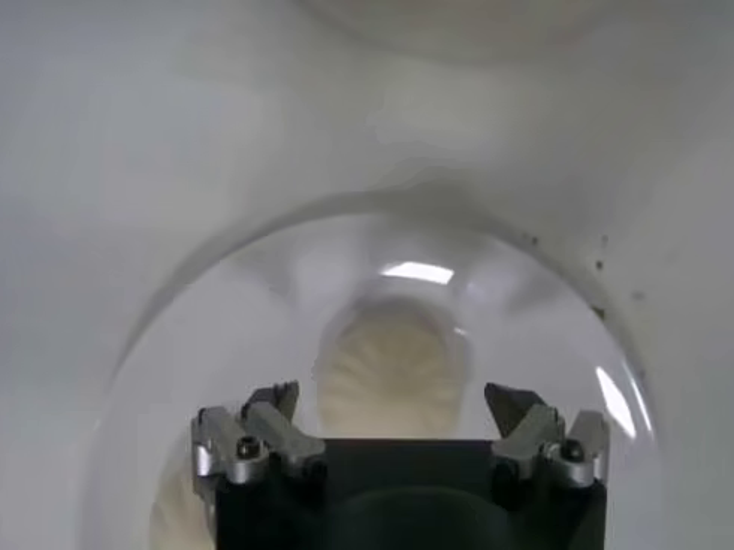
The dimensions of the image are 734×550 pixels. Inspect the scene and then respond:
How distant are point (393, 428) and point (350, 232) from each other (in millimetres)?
114

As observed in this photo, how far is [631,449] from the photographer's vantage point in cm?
28.6

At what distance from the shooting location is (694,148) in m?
0.311

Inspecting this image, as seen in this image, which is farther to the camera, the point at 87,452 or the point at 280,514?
the point at 87,452

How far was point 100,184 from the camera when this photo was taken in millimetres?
289

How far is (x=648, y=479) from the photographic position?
11.25 inches

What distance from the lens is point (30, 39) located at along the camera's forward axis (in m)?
0.294

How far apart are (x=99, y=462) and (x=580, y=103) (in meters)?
0.348

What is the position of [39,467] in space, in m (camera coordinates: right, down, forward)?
(-0.182, 0.107, 0.273)

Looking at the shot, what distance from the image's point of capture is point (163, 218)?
0.949ft

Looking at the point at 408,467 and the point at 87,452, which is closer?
the point at 408,467

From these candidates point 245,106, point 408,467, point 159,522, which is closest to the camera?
point 408,467

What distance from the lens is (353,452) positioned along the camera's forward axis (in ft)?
0.513

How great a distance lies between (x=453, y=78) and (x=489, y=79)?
0.074ft

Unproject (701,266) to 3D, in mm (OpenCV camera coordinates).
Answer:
(208, -5, 304)

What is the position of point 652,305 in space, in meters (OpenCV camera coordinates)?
(0.175, 0.019, 0.301)

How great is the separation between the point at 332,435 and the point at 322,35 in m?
0.239

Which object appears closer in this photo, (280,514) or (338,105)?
(280,514)

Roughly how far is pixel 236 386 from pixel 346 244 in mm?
100

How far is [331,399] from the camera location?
28.1 cm

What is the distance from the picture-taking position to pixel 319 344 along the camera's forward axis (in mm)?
282

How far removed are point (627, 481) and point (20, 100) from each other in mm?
420

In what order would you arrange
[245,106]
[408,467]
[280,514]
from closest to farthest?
[280,514]
[408,467]
[245,106]
